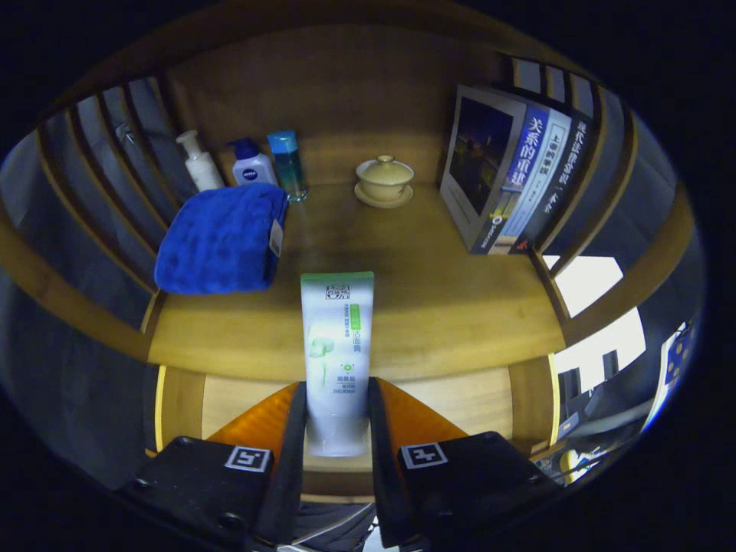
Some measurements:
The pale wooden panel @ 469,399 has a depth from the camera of 33.6 centimetres.
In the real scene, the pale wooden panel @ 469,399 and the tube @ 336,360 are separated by 33.2 centimetres, point to point.
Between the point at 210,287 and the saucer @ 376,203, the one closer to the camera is the point at 210,287.
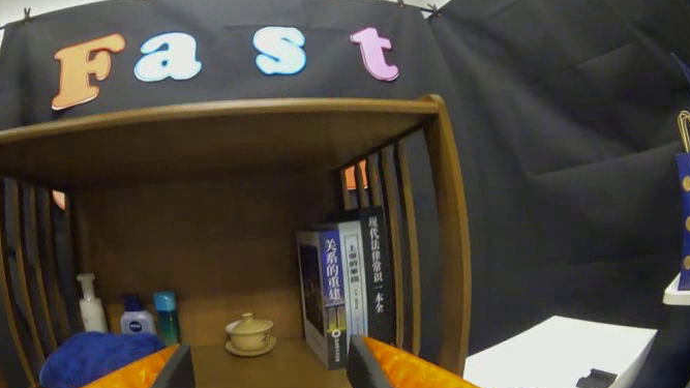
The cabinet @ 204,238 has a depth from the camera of 63.0 centimetres.
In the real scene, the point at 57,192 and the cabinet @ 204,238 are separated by 32.8 centimetres, point to point.
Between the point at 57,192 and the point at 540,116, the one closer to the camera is the point at 57,192.
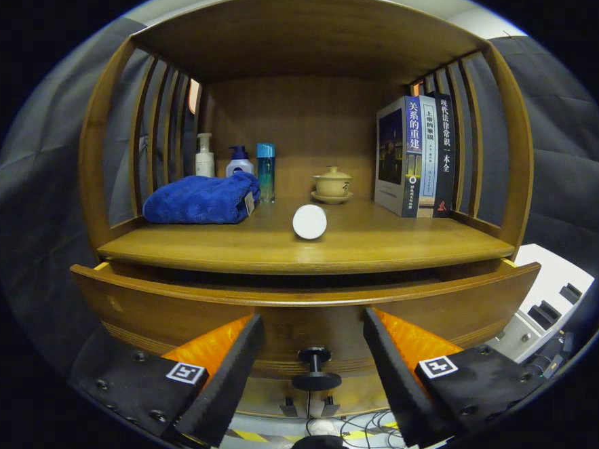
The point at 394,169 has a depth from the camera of 39.5 centimetres.
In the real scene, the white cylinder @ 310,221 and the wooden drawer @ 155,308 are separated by 19.3 centimetres, point to point.
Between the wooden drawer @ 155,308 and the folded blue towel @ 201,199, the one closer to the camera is the wooden drawer.
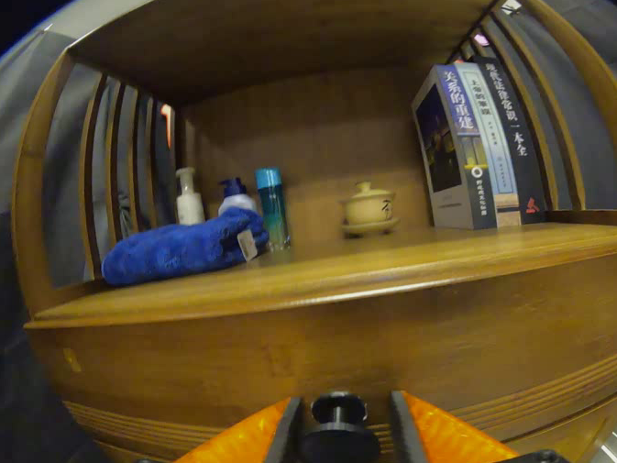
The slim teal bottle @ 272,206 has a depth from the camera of 50.1 centimetres.
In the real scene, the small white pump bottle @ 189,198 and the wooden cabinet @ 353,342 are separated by 47.2 centimetres, point to point.
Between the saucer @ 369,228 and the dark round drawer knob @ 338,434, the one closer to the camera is the dark round drawer knob.
